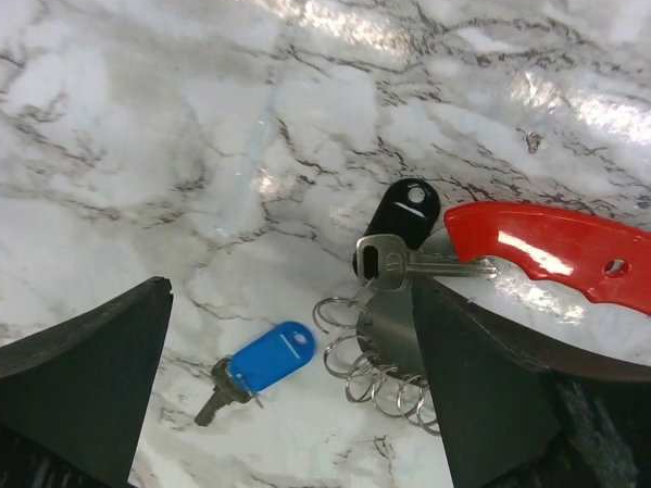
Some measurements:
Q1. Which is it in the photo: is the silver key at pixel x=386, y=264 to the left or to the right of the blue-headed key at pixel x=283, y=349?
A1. right

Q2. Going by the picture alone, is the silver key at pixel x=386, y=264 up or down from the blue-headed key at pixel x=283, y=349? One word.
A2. up

